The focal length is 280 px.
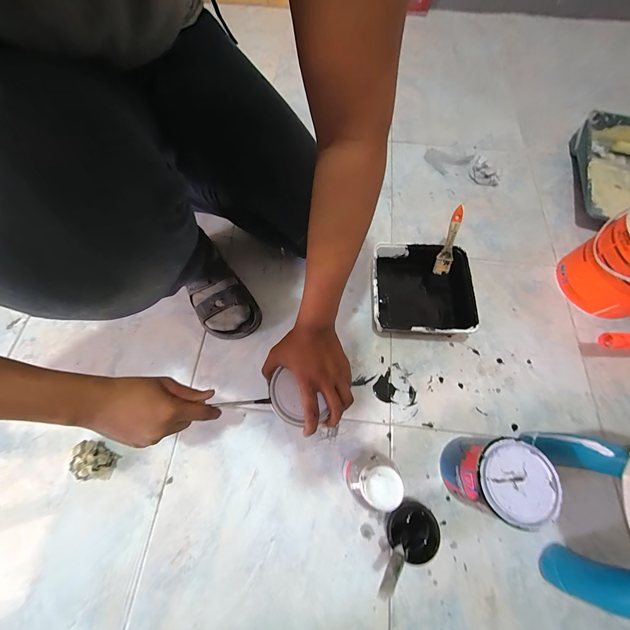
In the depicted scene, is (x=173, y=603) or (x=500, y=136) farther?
(x=500, y=136)

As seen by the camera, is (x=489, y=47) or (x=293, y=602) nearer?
(x=293, y=602)

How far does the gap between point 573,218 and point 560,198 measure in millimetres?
74

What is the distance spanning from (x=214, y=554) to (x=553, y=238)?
3.135 ft

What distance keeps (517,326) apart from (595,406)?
194 mm

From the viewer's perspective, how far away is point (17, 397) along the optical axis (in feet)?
0.951

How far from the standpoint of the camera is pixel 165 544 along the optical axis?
45.3 centimetres

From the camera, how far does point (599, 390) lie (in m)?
0.549

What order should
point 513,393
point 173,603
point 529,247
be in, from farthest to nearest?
point 529,247 → point 513,393 → point 173,603

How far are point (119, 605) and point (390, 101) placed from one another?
0.762 meters

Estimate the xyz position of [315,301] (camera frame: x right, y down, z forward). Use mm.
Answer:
(1, -20, 402)

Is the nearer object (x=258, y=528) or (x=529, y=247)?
(x=258, y=528)

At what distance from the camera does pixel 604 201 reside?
67.1cm

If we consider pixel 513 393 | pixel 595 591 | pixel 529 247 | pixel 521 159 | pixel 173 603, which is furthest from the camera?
pixel 521 159

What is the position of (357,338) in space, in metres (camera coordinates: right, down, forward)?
(0.089, 0.050, 0.587)

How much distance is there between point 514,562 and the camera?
443 mm

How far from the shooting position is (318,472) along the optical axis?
49.5cm

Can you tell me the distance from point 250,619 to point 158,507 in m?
0.218

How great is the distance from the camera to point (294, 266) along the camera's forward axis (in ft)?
2.142

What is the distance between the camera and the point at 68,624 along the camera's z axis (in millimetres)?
411

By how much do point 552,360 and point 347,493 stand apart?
0.480m

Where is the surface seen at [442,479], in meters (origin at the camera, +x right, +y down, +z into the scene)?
(0.221, 0.286, 0.488)

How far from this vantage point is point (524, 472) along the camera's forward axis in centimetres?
38.2
